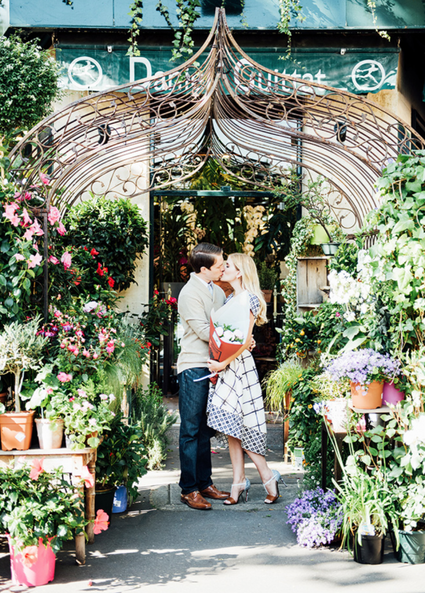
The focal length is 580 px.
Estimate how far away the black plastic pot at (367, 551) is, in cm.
334.5
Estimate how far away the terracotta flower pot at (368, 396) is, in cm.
346.1
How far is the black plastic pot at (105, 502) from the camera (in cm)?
386.3
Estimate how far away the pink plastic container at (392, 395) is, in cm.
348.8
